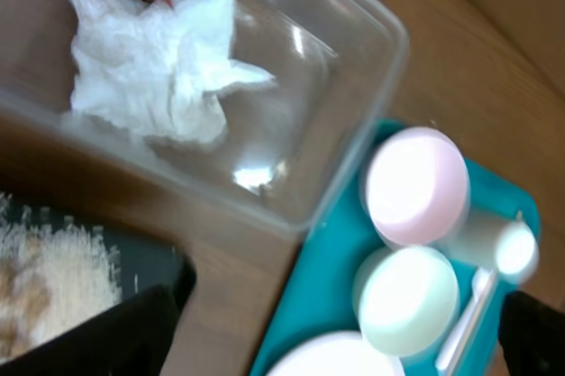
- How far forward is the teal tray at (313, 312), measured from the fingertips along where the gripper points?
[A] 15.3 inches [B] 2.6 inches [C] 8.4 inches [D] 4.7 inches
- [C] 8.4 inches
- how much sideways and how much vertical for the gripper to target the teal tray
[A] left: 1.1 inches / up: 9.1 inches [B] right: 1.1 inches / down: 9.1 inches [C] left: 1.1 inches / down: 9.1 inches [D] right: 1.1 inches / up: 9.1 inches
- [C] left: 1.1 inches / down: 9.1 inches
